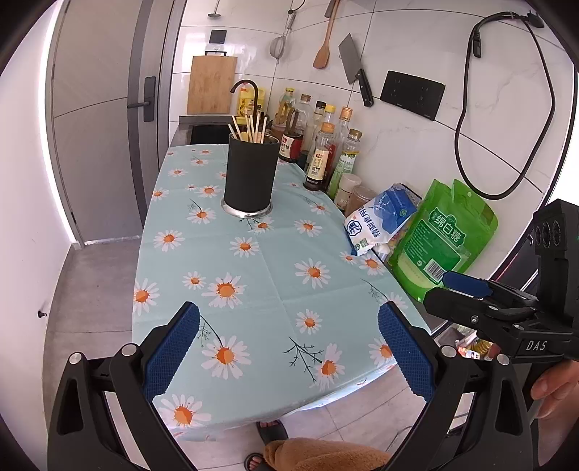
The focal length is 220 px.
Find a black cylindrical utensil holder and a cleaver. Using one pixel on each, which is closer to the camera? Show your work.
Black cylindrical utensil holder: pixel (250, 173), depth ≈ 41.9 cm
Cleaver: pixel (356, 69), depth ≈ 48.0 cm
Comparison: 41.9 < 48.0
Closer: black cylindrical utensil holder
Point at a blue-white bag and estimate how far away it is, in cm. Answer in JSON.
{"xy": [384, 221], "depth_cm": 44.6}
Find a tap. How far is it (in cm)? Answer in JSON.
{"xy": [256, 99], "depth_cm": 100.7}
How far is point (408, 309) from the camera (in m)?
0.363
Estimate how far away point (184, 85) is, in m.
0.922
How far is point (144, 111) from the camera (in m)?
0.919
